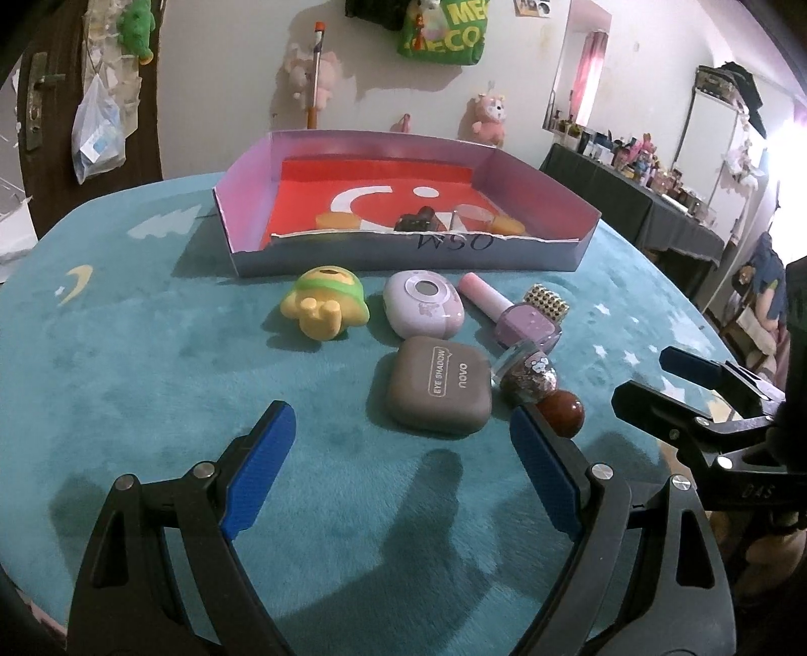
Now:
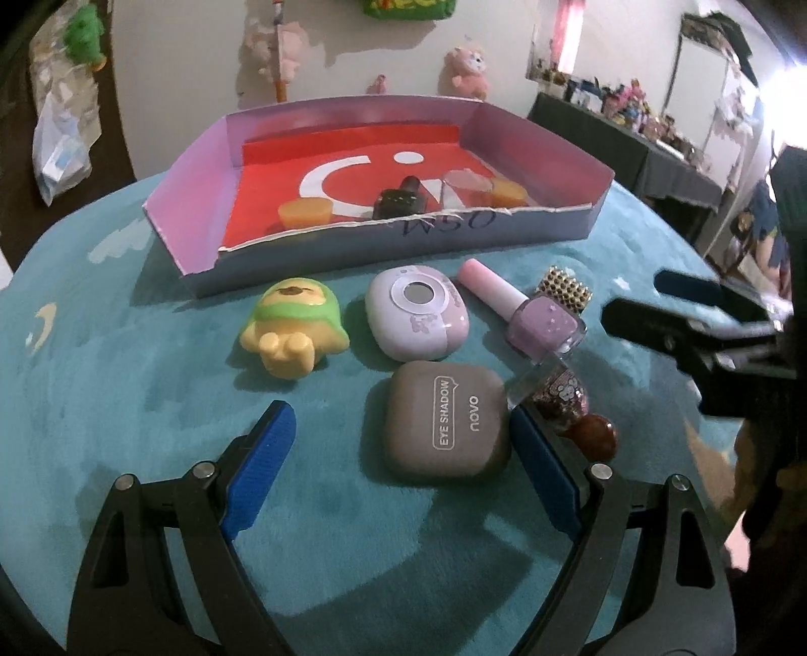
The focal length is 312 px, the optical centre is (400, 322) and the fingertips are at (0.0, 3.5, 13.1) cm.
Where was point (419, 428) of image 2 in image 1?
[418, 380]
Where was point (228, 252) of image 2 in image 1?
[279, 238]
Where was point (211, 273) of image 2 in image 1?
[258, 255]
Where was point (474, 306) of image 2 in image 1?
[469, 308]
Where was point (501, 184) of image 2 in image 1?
[502, 219]
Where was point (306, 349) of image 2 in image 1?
[337, 313]
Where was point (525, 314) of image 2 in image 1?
[510, 315]
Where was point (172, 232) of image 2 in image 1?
[229, 217]
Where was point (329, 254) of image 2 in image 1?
[355, 256]
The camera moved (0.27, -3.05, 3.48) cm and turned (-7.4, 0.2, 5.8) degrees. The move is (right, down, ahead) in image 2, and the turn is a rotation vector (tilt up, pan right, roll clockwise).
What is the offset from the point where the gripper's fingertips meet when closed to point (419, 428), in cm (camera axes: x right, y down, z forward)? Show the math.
In image 1: (418, 380)
Lens distortion: small
Corrected for the turn = (418, 380) rotated by (7.4, -0.2, -5.8) degrees = (420, 337)
Parallax in y = 337 − 428 = -91 px
Pixels from centre = 337 − 322 = 15 px
Depth = (focal length × move down − pixels from centre × move ahead) / parallax = (312 × (-3.05) − 15 × 3.48) / (-91) = (-951.6 − 52.2) / (-91) = -1003.8 / (-91) = 11.0 cm
Right of the camera ≈ 0.7 cm
Down from the camera ≈ 3.9 cm
From the fingertips = (right, down, depth) − fingertips = (0.7, 3.9, 11.0) − (0.0, 3.5, 13.1) = (0.7, 0.4, -2.1) cm
Is that point where the fingertips would close? yes
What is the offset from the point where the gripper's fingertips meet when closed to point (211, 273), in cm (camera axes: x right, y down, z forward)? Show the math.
In image 1: (258, 255)
Lens distortion: significant, but it mostly cancels in the depth
Corrected for the turn = (258, 255) rotated by (7.4, -0.2, -5.8) degrees = (243, 227)
Parallax in y = 227 − 273 = -46 px
Pixels from centre = 227 − 322 = -95 px
Depth = (focal length × move down − pixels from centre × move ahead) / parallax = (312 × (-3.05) − (-95) × 3.48) / (-46) = (-951.6 − (-330.6)) / (-46) = -621 / (-46) = 13.5 cm
Right of the camera ≈ -9.5 cm
Down from the camera ≈ -2.5 cm
From the fingertips = (right, down, depth) − fingertips = (-9.5, -2.5, 13.5) − (0.0, 3.5, 13.1) = (-9.5, -6.0, 0.4) cm
Is that point where the fingertips would close? no
